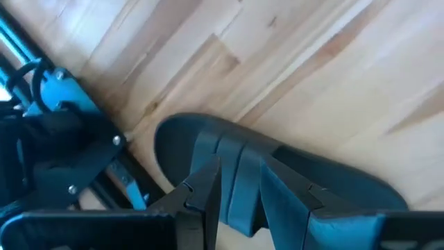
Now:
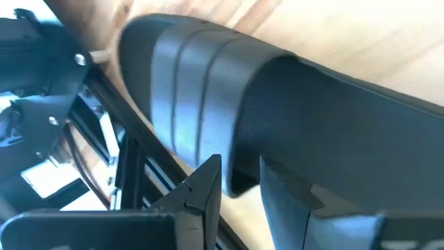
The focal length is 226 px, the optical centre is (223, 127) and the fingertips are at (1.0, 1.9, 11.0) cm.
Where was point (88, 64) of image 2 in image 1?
[121, 144]
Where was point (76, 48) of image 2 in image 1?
[113, 133]
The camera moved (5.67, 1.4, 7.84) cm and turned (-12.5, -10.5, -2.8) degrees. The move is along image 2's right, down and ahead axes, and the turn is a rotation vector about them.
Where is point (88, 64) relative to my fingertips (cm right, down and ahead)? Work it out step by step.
Same point in image 1: (121, 144)
Lens distortion: small
With the camera's turn undone = (121, 144) rotated by (12.5, 10.5, 2.8) degrees = (167, 91)
Disparity in x = 167 − 88 = 79 px
Pixels from centre = 167 − 223 = -56 px
Depth = (focal length × move right − pixels from centre × move ahead) / disparity = (226 × 5.67 − (-56) × 7.84) / 79 = (1281.42 − (-439.04)) / 79 = 1720.46 / 79 = 21.8 cm
Right of the camera ≈ -13.2 cm
Down from the camera ≈ -6.1 cm
From the fingertips = (right, down, depth) − fingertips = (-13.2, -6.1, 21.8) − (1.0, 1.9, 11.0) = (-14.2, -8.0, 10.8) cm
Between the fingers? no
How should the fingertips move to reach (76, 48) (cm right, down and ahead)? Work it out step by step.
Same point in image 1: (113, 133)
Lens distortion: small
With the camera's turn undone = (113, 133) rotated by (12.5, 10.5, 2.8) degrees = (160, 80)
Disparity in x = 160 − 76 = 84 px
Pixels from centre = 160 − 223 = -63 px
Depth = (focal length × move right − pixels from centre × move ahead) / disparity = (226 × 5.67 − (-63) × 7.84) / 84 = (1281.42 − (-493.92)) / 84 = 1775.34 / 84 = 21.1 cm
Right of the camera ≈ -13.9 cm
Down from the camera ≈ -7.4 cm
From the fingertips = (right, down, depth) − fingertips = (-13.9, -7.4, 21.1) − (1.0, 1.9, 11.0) = (-14.9, -9.3, 10.1) cm
Between the fingers? no
